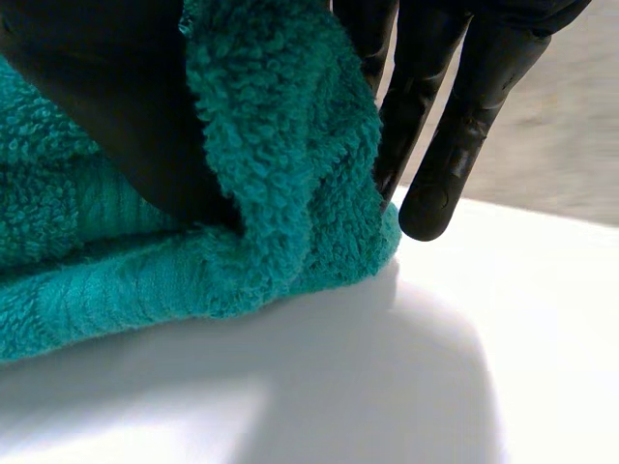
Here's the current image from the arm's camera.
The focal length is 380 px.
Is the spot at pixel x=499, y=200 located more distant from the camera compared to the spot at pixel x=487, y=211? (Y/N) Y
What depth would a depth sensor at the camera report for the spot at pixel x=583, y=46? Around 0.43 m.
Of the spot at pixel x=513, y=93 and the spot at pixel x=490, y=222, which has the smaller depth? Closer: the spot at pixel x=490, y=222
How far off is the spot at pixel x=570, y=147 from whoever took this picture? 0.46 m or so.
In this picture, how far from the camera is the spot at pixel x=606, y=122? Depth: 0.44 m.
